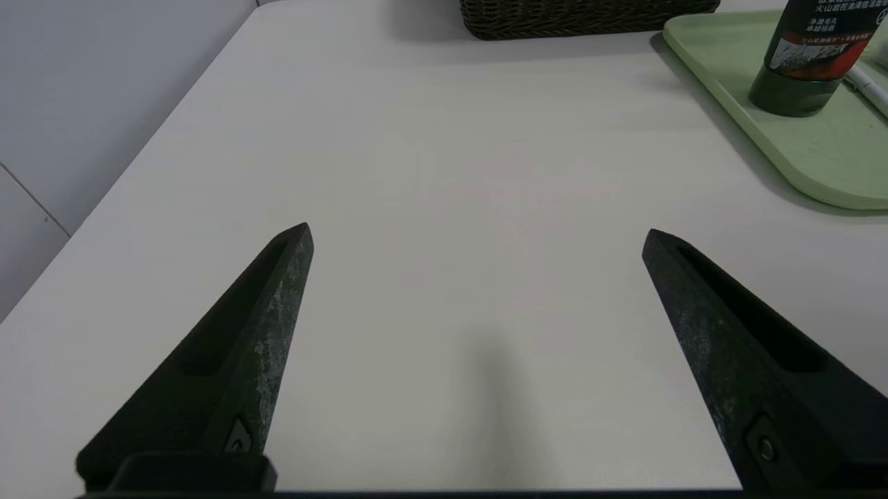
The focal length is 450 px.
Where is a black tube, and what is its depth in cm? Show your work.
Location: (824, 32)
Opposite edges: (778, 24), (847, 69)
Size in pixels = √((847 − 778)² + (69 − 24)²) = 82 px
Actual size ≈ 5.2 cm
Distance = focal length × actual size / size in pixels = 450 × 5.2 / 82 = 28.5 cm
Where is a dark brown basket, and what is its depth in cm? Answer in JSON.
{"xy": [501, 19], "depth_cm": 41.0}
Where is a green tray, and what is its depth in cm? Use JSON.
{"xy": [824, 147], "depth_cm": 28.1}
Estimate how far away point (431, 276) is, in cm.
22.8
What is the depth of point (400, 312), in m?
0.213
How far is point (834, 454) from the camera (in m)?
0.063
